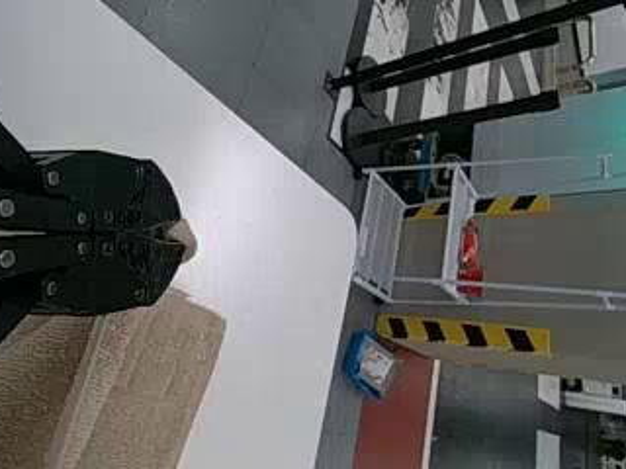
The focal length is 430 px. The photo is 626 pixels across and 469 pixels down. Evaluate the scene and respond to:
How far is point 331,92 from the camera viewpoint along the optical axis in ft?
6.309

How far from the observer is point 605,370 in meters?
1.795

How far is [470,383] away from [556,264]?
197.1cm

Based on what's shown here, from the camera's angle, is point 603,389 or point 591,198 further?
point 603,389

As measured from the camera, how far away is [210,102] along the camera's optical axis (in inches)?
13.98

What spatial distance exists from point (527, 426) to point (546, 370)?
3538 mm

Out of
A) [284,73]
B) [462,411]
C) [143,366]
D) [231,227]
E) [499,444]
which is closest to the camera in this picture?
[143,366]

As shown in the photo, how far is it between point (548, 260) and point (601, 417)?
13.165 meters

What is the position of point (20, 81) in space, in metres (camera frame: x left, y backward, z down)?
(0.174, -0.253, -0.091)

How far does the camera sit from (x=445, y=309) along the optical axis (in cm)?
194.6

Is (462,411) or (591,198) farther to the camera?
(462,411)

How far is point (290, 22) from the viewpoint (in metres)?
1.732

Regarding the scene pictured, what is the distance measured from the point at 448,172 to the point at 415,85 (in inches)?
29.21

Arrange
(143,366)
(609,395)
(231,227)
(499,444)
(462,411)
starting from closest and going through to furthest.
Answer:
(143,366)
(231,227)
(462,411)
(499,444)
(609,395)

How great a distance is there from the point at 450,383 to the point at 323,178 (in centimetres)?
202.8

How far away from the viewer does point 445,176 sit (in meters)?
2.298

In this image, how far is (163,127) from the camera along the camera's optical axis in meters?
0.323

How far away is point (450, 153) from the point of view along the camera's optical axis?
2.369m

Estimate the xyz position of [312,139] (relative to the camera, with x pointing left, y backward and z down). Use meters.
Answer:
(0.003, -1.810, -0.405)

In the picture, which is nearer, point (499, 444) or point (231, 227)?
point (231, 227)

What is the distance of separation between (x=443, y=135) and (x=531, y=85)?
445.1cm

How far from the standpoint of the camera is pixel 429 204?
88.07 inches

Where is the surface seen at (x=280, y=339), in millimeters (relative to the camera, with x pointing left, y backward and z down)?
(31, -410, 101)
